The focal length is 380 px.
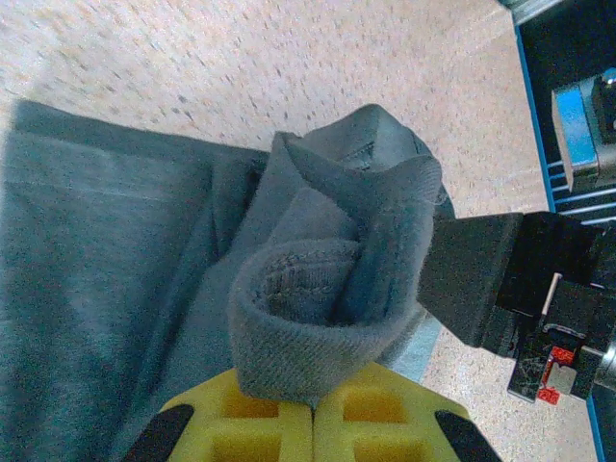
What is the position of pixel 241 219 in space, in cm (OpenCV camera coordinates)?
(-3.9, -0.6, 21.8)

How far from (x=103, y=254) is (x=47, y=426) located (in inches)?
2.91

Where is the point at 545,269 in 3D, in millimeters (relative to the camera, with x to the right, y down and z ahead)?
(94, 15, 147)

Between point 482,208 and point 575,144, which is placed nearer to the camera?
point 575,144

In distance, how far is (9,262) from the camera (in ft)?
0.506

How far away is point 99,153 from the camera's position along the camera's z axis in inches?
7.17

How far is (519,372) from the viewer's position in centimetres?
13.0

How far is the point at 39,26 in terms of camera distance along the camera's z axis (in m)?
0.176

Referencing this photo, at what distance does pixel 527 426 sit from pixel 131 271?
0.410 metres

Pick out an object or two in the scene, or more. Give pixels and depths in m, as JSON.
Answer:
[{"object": "t-shirt", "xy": [327, 308], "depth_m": 0.086}]

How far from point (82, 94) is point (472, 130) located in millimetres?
377

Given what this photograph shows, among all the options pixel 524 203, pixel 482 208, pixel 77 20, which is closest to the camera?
pixel 77 20

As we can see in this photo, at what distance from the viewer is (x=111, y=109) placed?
0.189 metres

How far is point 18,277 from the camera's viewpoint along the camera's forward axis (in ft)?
0.509

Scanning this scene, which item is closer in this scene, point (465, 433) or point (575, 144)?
point (465, 433)

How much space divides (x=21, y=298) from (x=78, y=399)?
0.049 meters

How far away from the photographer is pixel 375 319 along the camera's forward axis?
0.074 meters

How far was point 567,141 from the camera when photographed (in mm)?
155
